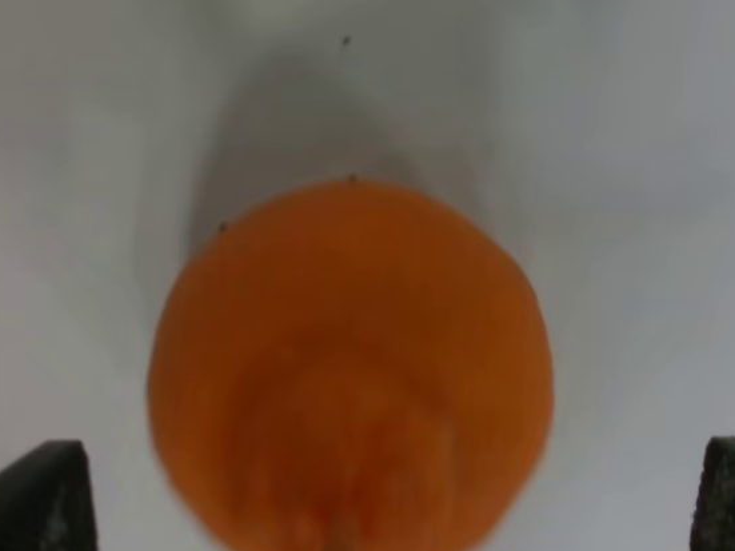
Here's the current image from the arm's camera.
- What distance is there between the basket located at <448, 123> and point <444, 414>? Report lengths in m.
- I'd need a view that shows the basket, and this one doesn't.
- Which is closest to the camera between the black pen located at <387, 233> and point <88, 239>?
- There isn't a black pen in this view.
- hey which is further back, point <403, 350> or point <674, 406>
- That would be point <674, 406>.
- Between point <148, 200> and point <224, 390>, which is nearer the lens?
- Point <224, 390> is closest.
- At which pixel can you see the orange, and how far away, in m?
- <350, 384>, 0.140 m
